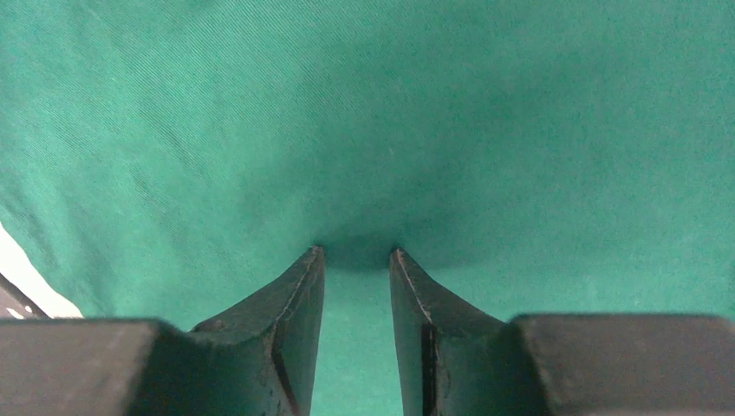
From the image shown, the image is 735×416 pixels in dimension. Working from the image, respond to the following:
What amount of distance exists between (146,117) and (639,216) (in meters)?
0.175

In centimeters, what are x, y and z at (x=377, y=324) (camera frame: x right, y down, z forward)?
(0.6, 5.0, 16.7)

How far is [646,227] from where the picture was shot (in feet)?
0.452

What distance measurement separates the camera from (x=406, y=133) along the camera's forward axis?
0.122m

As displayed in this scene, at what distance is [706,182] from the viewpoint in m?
0.128

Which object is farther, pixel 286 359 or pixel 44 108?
pixel 44 108

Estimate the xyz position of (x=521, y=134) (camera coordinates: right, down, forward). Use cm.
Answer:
(5.1, -2.5, 12.1)

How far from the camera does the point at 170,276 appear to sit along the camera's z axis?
15.5 centimetres

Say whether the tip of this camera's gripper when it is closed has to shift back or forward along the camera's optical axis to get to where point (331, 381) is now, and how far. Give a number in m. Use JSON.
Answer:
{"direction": "forward", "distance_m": 0.040}

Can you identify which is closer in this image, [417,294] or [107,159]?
[417,294]

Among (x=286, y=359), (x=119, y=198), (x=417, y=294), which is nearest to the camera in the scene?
(x=286, y=359)

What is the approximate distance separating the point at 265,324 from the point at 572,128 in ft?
0.359

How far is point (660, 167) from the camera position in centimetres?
12.5

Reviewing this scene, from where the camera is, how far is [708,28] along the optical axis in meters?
0.104

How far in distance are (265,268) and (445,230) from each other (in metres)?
0.073

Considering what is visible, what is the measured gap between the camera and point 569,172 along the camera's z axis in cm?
12.7

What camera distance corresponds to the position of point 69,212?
14.0 centimetres

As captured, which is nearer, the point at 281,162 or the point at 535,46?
the point at 535,46

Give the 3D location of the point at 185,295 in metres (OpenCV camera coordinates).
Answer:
(-0.077, 0.036, 0.161)

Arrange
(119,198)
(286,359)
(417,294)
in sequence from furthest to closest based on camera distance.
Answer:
1. (119,198)
2. (417,294)
3. (286,359)

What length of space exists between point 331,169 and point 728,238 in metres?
0.150

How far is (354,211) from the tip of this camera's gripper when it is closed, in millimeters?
22

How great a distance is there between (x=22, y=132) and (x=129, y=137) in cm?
3.6

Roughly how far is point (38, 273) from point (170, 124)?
9.7 centimetres

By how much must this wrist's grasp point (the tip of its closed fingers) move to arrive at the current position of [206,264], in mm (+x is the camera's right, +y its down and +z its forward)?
(-60, 3, 2)

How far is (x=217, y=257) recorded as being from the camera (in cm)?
14.9

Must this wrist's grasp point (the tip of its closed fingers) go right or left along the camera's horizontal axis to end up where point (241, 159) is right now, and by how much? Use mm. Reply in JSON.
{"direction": "left", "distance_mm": 38}
